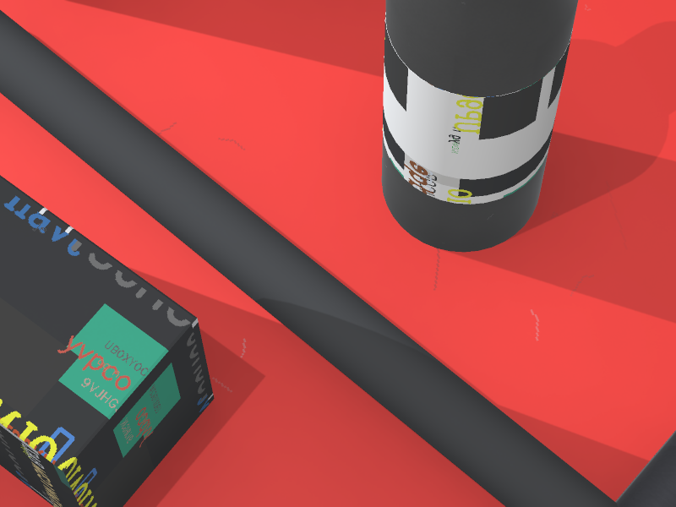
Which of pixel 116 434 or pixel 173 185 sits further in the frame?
pixel 173 185

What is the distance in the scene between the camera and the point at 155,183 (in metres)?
0.66

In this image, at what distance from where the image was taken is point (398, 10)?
55.6cm

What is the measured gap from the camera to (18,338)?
580mm

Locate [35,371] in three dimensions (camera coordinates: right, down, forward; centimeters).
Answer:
(-9.6, 3.7, 57.5)

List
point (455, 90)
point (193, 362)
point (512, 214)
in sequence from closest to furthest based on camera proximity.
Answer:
1. point (455, 90)
2. point (193, 362)
3. point (512, 214)

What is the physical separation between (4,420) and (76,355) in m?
0.03

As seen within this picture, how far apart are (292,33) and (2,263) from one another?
0.18 metres

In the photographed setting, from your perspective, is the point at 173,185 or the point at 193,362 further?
the point at 173,185

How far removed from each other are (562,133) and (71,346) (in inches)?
8.65

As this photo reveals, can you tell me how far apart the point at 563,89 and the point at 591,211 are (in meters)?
0.05

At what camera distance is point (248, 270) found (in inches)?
25.48

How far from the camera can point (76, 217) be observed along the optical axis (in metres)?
0.68

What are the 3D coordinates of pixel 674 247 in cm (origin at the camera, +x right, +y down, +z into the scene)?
(12.5, -0.2, 67.4)

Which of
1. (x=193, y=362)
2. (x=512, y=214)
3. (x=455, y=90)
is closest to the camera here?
(x=455, y=90)

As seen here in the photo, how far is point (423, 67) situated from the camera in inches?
22.28

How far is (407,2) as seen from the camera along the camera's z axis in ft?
1.80

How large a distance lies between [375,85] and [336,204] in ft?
0.18

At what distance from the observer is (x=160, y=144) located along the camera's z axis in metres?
0.67

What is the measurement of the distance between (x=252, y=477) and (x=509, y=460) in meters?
0.09

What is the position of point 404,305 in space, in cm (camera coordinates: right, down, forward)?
(2.4, 1.9, 66.6)

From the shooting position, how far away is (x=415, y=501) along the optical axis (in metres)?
0.63
